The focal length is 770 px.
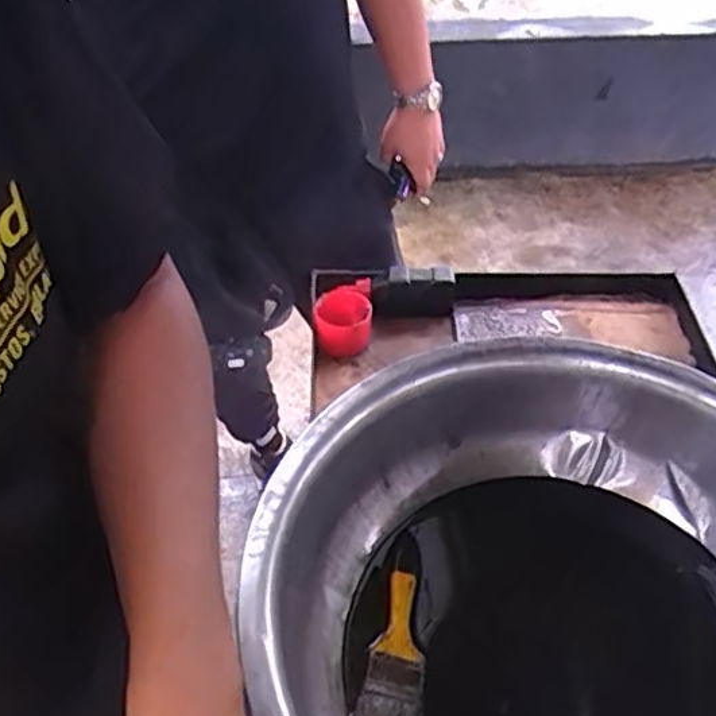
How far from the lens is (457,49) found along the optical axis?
2.321 metres

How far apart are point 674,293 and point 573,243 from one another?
1390 millimetres

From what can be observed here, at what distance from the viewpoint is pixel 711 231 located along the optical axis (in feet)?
7.532

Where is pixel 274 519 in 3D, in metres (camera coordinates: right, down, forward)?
(-0.062, 0.121, 0.569)

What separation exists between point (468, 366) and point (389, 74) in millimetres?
567

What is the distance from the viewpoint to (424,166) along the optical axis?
45.12 inches

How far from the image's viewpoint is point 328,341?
34.87 inches

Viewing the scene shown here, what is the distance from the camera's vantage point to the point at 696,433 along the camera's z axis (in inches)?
27.30

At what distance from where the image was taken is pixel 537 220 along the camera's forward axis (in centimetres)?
232.2

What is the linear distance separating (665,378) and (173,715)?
530mm

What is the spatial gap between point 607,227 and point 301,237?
1.424m

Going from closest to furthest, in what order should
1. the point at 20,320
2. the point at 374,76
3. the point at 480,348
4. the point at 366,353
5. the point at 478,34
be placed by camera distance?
the point at 20,320
the point at 480,348
the point at 366,353
the point at 374,76
the point at 478,34

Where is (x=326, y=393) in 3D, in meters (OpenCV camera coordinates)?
(-0.034, 0.039, 0.851)

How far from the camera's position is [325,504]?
0.651 m

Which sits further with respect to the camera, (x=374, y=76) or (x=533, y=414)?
(x=374, y=76)

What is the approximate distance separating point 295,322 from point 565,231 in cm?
87.9

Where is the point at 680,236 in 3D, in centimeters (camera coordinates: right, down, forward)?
(94.9, -35.7, 224.4)

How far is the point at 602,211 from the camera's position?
2.358m

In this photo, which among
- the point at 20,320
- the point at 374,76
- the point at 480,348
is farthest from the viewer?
the point at 374,76

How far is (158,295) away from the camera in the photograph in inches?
16.98

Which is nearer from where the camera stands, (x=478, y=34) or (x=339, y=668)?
(x=339, y=668)

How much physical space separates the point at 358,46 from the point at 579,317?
50.7 centimetres

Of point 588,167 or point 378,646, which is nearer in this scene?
point 378,646
